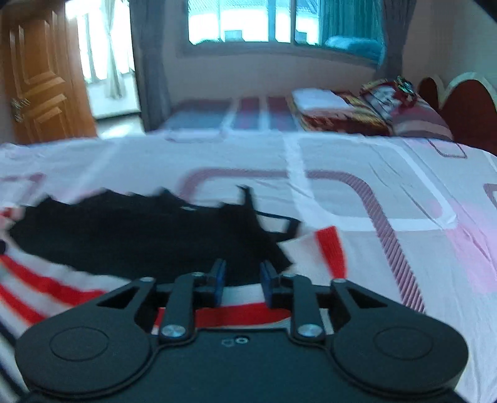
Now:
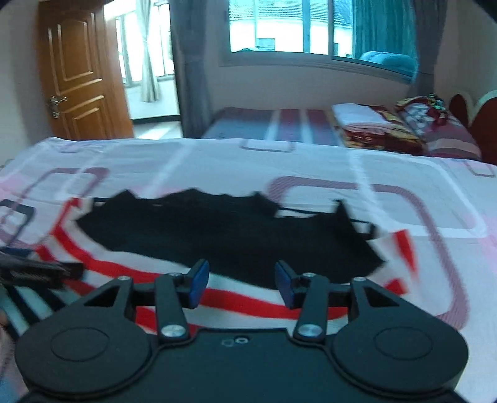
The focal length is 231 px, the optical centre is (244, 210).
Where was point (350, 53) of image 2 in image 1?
[317, 40]
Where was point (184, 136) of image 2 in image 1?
[142, 131]
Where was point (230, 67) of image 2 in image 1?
[189, 58]
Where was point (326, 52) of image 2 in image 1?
[290, 39]
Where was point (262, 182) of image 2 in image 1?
[177, 176]
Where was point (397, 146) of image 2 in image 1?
[360, 130]
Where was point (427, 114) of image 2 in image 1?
[394, 96]
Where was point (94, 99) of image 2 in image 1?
[56, 99]
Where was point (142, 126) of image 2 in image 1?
[105, 123]
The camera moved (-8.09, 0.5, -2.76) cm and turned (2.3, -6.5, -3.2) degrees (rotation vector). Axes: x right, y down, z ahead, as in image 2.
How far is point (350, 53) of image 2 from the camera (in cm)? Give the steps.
Match in image 1: (317, 40)
Lens distortion: too large to triangulate
Depth ≈ 215.7 cm
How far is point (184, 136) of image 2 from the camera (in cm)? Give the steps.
Match in image 1: (142, 131)
Lens distortion: too large to triangulate
Depth ≈ 186.4 cm
